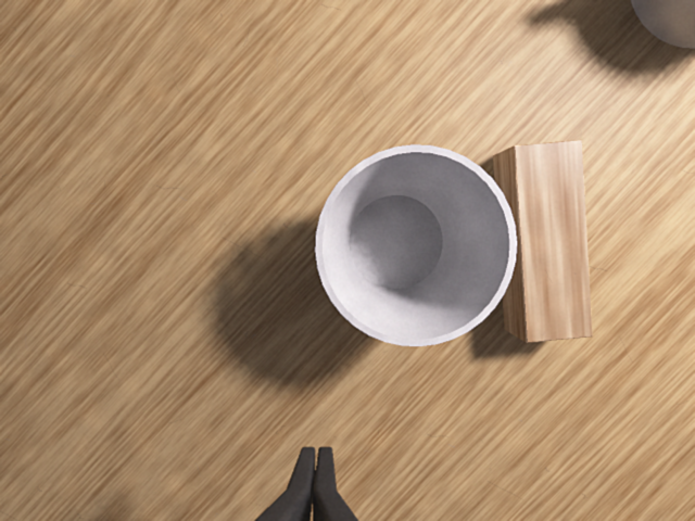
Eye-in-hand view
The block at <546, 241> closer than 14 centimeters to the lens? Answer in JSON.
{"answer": false}
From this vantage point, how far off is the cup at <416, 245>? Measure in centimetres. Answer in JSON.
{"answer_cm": 27.7}
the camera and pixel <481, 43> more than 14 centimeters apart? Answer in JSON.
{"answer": true}
